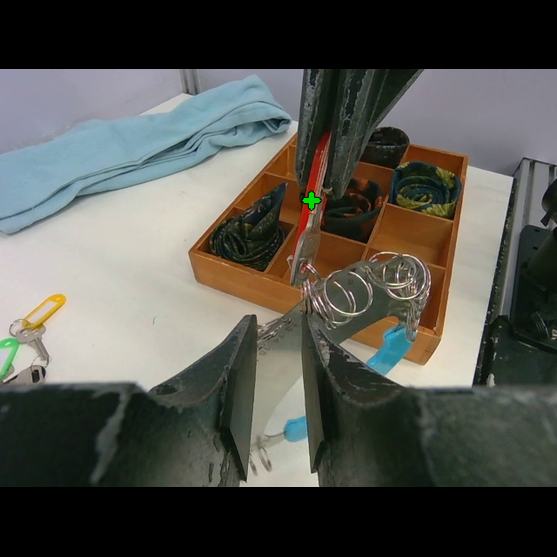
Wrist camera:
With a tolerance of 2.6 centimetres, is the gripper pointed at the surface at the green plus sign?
no

